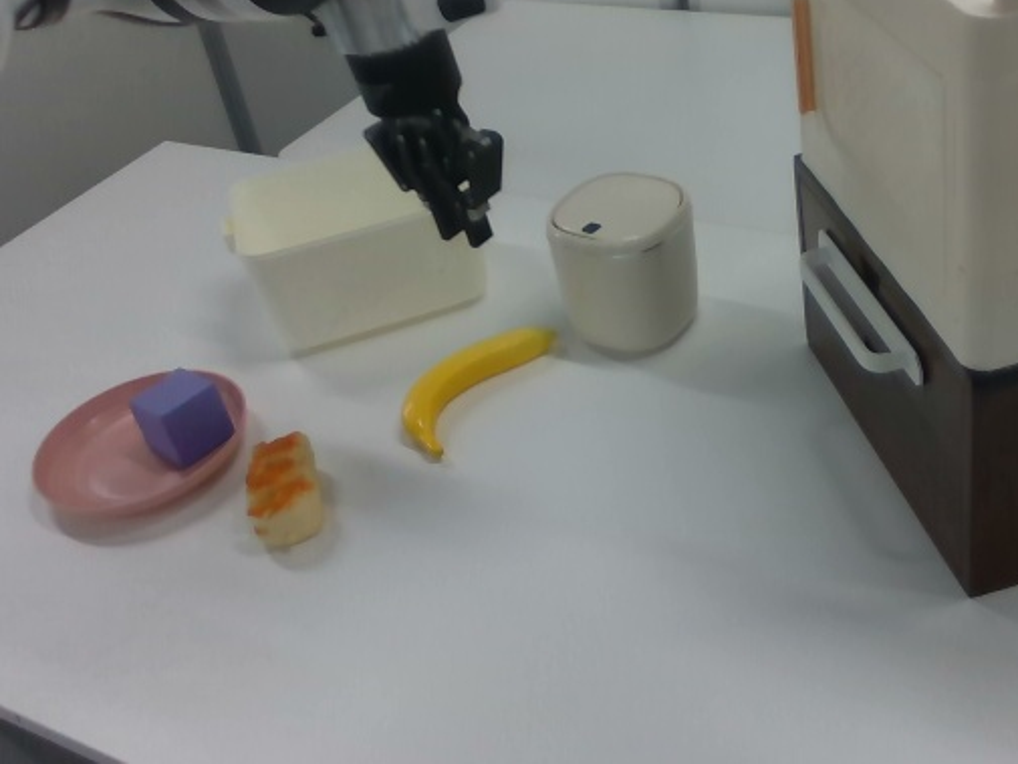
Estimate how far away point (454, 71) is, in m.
0.898
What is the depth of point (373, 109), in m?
0.890
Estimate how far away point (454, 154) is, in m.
0.916
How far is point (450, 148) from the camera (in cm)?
90.9
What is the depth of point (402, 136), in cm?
92.3
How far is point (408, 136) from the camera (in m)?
0.927
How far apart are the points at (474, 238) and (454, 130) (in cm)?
10.0
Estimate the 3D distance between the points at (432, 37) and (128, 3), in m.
0.203
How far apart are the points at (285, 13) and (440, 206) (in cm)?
24.7
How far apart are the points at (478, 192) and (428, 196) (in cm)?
6.9
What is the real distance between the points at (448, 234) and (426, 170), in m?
0.061
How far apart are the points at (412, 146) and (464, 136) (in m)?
0.057
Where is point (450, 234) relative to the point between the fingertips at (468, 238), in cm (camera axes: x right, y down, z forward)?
-1.5, -0.3, 0.6
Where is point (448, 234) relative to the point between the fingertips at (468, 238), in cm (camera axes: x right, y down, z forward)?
-1.7, -0.3, 0.4
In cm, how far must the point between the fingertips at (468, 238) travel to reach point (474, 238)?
2.5
